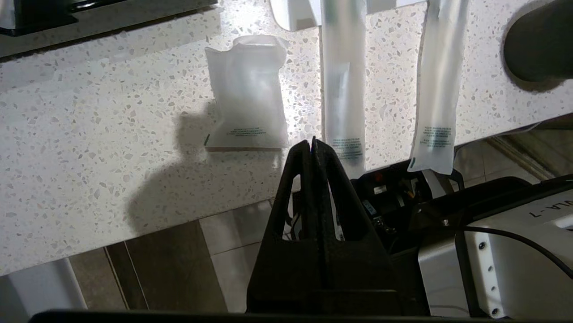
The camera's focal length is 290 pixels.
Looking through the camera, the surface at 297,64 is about 245 mm away.
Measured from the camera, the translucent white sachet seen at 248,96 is 223 mm away.
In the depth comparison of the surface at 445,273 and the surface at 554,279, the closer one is the surface at 554,279.
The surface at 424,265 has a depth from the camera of 350 mm.
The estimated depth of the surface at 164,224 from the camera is 246 mm.
